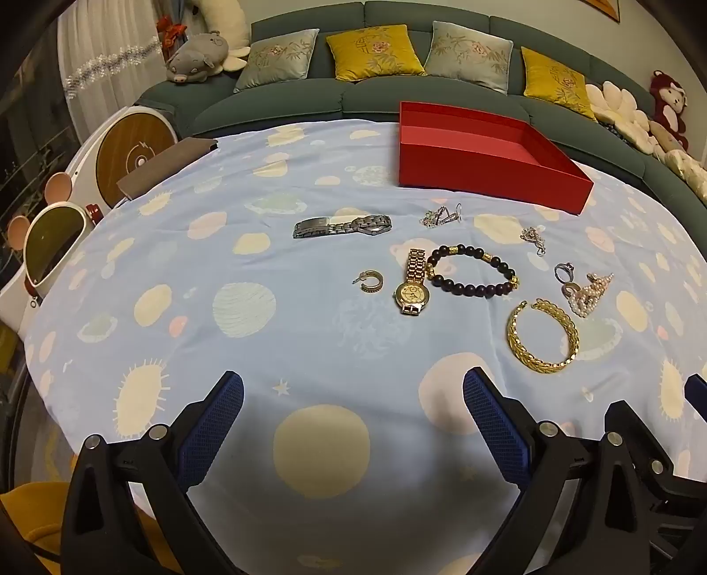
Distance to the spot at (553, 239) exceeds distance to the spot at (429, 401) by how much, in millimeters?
79 millimeters
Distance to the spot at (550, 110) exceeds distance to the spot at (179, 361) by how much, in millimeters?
554 millimeters
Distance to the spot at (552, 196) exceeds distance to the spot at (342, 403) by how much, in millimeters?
102 millimeters
